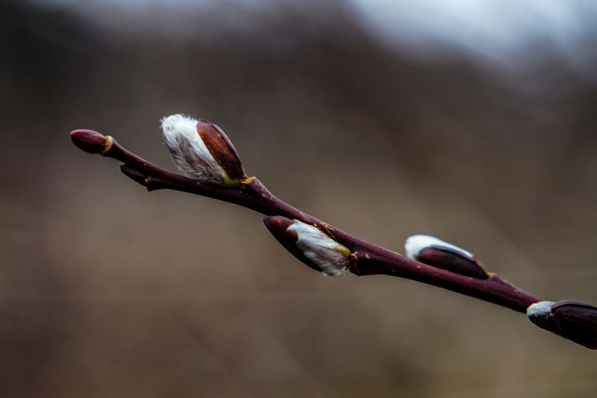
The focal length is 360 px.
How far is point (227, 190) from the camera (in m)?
0.05
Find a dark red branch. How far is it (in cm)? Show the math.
Position in the image: (271, 205)
Edge pixels: (71, 134), (526, 309)
Span in pixels = √((526 − 71)² + (309 − 134)²) = 487 px
True span ≈ 6.9 cm
Distance = focal length × true span / span in pixels = 360 × 6.9 / 487 = 5.1 cm
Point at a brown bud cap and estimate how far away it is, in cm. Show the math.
Position in the image: (452, 262)
Edge pixels: (418, 252), (486, 272)
Span in pixels = √((486 − 418)² + (272 − 252)²) = 71 px
True span ≈ 1.1 cm
Distance = focal length × true span / span in pixels = 360 × 1.1 / 71 = 5.6 cm
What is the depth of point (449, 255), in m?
0.06
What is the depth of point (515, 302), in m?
0.05
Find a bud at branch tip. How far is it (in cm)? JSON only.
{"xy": [92, 142], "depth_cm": 4.4}
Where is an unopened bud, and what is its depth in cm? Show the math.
Position in the image: (202, 150)
Edge pixels: (162, 119), (241, 181)
Span in pixels = √((241 − 162)² + (181 − 119)²) = 100 px
True span ≈ 1.4 cm
Distance = focal length × true span / span in pixels = 360 × 1.4 / 100 = 5.0 cm
